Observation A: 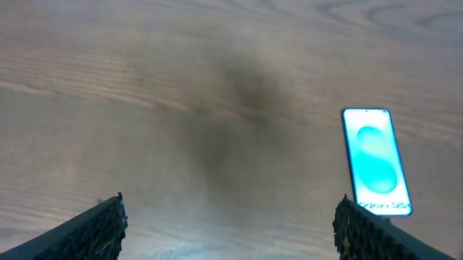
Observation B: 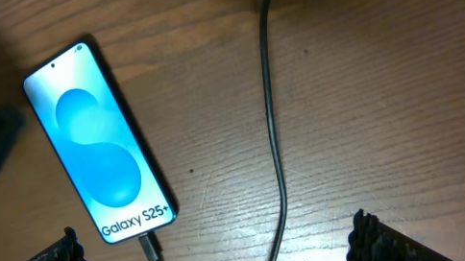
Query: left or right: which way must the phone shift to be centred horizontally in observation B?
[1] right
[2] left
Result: [1] right
